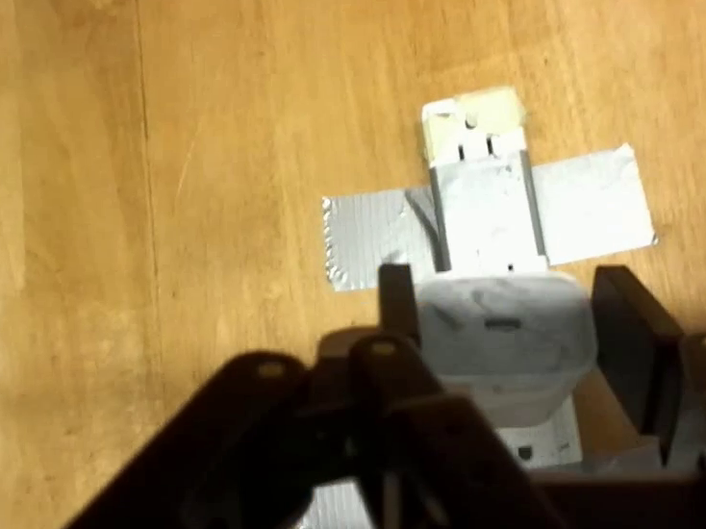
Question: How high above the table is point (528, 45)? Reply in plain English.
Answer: It's 0.000 m up.

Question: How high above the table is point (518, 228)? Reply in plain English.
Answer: Its height is 0.029 m.

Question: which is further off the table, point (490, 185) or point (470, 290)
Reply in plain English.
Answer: It's point (470, 290).

